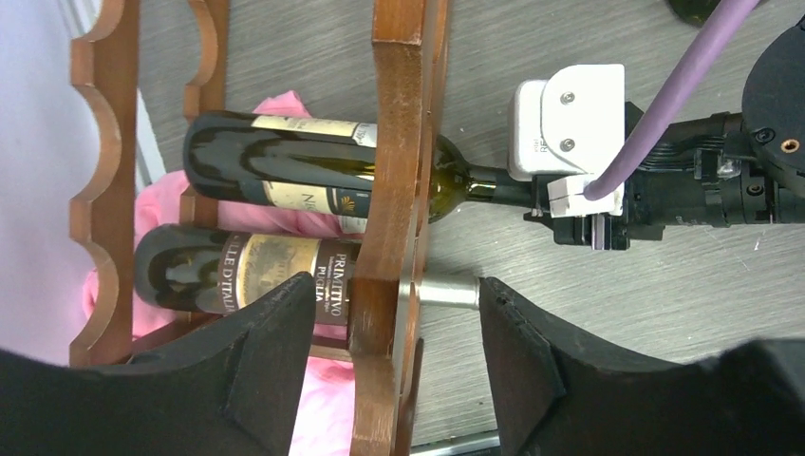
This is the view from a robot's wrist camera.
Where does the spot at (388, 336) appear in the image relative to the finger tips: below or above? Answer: below
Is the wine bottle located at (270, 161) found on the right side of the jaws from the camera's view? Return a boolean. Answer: false
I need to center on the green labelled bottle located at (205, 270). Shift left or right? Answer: left
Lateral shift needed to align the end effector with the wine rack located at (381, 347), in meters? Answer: left by 0.004 m
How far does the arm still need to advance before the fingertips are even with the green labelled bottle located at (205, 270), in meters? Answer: 0.102 m
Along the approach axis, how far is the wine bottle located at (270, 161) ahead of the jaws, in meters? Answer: 0.143 m
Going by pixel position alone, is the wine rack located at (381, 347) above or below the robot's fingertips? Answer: below
